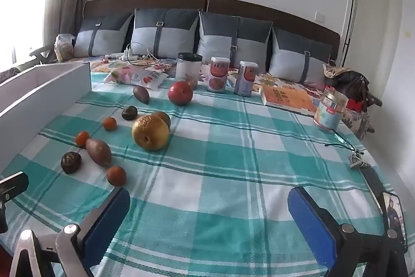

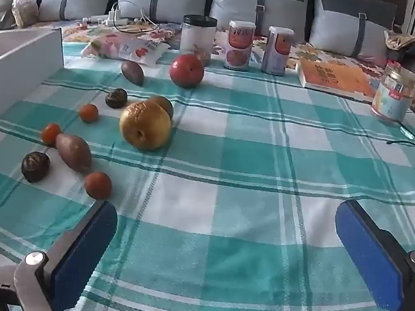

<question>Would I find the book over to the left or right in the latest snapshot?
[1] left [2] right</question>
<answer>2</answer>
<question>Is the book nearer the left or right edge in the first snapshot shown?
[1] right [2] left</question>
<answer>1</answer>
